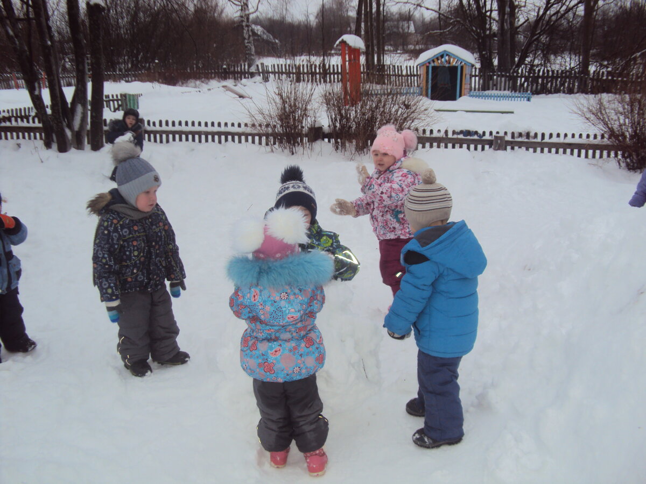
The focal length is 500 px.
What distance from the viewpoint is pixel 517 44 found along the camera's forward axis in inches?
1264

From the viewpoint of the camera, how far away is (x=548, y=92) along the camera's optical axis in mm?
19531

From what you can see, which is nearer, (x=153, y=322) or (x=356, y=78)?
(x=153, y=322)

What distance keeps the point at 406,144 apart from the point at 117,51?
2564 cm

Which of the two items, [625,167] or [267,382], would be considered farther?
[625,167]

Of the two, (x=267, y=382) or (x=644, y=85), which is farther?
(x=644, y=85)

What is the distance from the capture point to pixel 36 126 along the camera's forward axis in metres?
9.59

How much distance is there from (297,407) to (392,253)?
5.89 ft

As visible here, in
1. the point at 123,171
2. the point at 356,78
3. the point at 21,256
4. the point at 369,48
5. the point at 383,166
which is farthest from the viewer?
the point at 369,48

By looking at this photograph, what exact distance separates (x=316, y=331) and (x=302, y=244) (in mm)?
458

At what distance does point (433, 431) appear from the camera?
263 cm

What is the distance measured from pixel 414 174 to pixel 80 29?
7.51 meters

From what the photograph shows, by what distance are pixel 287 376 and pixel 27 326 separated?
3.03m

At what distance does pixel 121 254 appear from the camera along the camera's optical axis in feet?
10.4

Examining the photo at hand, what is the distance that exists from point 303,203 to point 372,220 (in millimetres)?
1299

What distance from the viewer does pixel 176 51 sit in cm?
2628

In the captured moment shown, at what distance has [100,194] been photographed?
3.13m

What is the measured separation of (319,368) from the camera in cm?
251

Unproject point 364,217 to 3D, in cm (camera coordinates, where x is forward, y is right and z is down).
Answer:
(670, 55, -33)

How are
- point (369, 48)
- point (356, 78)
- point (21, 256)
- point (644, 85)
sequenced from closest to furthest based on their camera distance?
1. point (21, 256)
2. point (644, 85)
3. point (356, 78)
4. point (369, 48)

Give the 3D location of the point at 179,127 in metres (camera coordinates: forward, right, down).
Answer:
(10.50, -3.03, -2.43)

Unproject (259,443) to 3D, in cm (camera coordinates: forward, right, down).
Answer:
(273, -35, 111)

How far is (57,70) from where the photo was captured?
8664 mm
